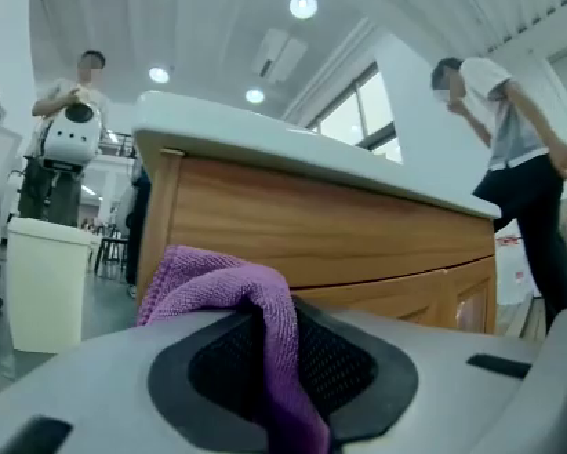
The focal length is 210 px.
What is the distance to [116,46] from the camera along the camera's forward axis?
11.671 ft

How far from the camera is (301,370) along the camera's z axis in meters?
0.094

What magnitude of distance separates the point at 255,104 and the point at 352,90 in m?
3.319

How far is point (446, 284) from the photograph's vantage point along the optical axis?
0.218 meters

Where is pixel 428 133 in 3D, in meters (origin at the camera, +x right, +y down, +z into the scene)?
(2.196, -1.327, 2.599)

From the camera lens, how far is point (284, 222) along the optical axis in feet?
0.425

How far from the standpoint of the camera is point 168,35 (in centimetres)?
372.7

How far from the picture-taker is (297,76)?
5082 millimetres

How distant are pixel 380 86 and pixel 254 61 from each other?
3.468 metres

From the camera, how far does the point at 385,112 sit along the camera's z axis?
363.1 centimetres

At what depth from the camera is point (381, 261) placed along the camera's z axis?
0.166 metres

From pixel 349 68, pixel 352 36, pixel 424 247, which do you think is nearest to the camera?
pixel 424 247

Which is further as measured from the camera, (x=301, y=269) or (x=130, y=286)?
(x=130, y=286)

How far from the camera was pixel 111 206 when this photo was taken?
501.0cm

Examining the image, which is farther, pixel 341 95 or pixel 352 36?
pixel 341 95

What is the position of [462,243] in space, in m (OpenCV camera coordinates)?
(0.256, 0.032, 0.254)

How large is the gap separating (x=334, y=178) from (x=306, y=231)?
4.4 cm

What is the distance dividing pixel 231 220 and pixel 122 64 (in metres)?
7.988

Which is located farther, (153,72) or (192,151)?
(153,72)

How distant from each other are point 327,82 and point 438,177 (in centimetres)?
394.9

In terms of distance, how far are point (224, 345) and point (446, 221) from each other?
11.07 inches

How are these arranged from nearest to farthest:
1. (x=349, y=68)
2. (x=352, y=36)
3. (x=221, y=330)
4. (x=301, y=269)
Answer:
(x=221, y=330)
(x=301, y=269)
(x=352, y=36)
(x=349, y=68)

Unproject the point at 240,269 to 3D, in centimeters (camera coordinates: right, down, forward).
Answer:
(-2.0, 2.1, 10.1)
